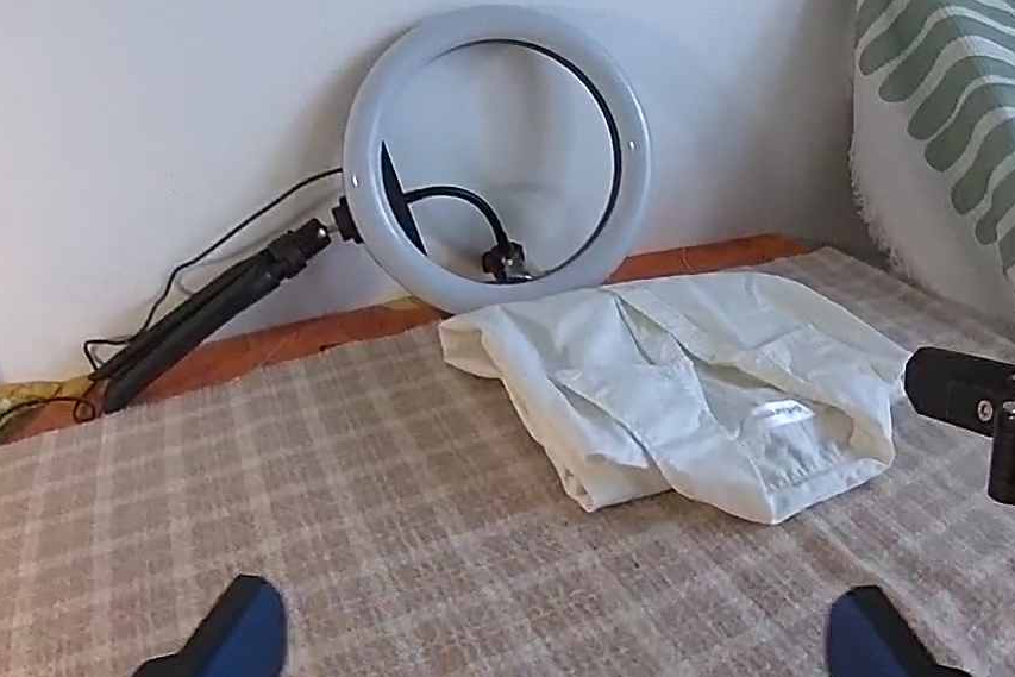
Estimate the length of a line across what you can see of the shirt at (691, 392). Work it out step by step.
True size ~ 26.7 cm
Opposite edges: (471, 373), (894, 410)
Apparent size = sqrt((894 - 471)**2 + (410 - 373)**2) = 425 px
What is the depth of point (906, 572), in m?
0.323
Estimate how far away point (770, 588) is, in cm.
32.9
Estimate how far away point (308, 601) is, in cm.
32.7
